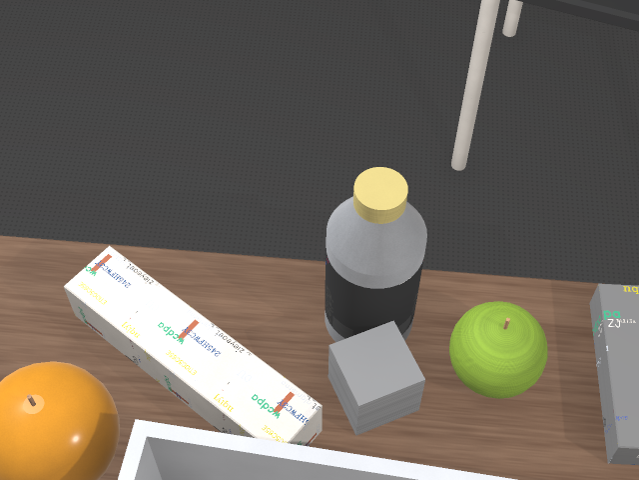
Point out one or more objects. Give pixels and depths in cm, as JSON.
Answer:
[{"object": "bottle", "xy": [373, 257], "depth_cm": 55.4}]

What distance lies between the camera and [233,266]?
26.78 inches

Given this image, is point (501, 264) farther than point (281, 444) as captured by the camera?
Yes

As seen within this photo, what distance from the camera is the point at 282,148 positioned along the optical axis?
1862mm

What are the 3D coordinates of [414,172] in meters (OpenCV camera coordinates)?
(0.179, -0.127, 1.831)

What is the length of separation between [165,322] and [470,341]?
190 millimetres

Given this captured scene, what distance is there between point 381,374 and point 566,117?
1.43 metres

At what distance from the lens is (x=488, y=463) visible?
23.63 inches

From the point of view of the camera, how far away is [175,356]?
597 mm

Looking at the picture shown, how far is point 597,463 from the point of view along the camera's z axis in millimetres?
601

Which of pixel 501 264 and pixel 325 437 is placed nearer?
pixel 325 437

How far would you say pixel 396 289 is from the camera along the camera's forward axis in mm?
576

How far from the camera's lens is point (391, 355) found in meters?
0.59

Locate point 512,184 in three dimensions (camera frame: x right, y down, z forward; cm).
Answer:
(36.0, -10.3, 181.6)

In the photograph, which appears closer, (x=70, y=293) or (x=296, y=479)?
(x=296, y=479)

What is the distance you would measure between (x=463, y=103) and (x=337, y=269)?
1173mm

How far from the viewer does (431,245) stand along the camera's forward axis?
5.701ft

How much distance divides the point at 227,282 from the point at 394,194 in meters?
0.18
